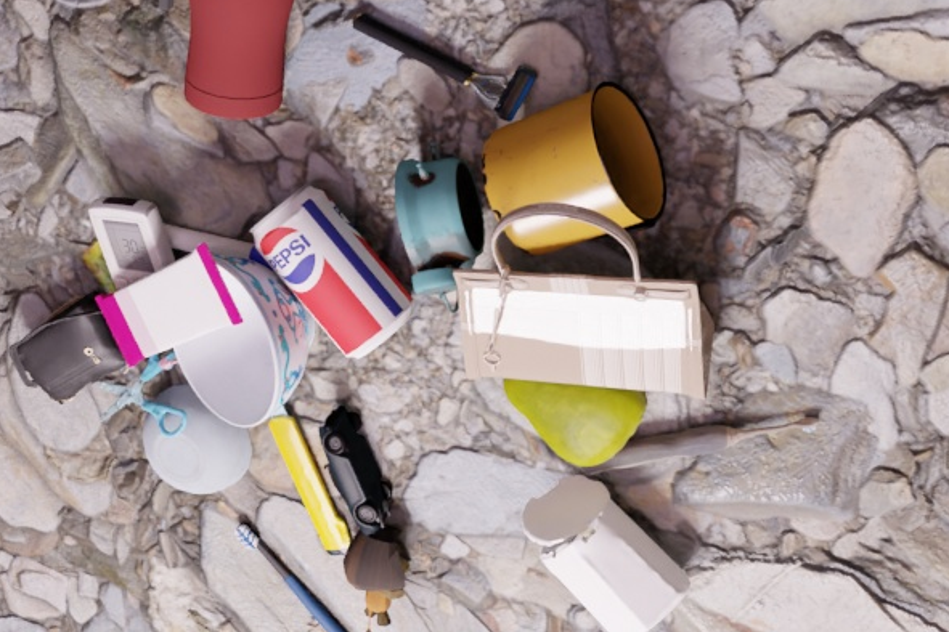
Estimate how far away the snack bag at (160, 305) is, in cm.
120.6
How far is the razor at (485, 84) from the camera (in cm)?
108.0
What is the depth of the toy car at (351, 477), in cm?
124.9
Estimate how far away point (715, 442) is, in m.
1.10
